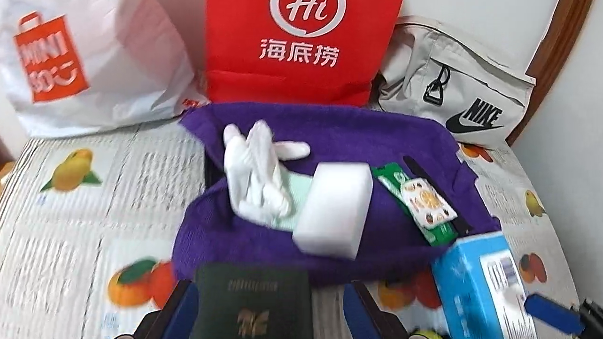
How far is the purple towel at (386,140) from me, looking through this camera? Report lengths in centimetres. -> Its depth is about 36.8 centimetres.
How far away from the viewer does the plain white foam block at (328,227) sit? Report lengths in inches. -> Around 8.8 inches.
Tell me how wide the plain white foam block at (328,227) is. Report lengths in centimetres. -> I'd put it at 5.3 centimetres.
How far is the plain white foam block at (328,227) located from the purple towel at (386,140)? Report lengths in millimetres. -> It's about 216 millimetres.
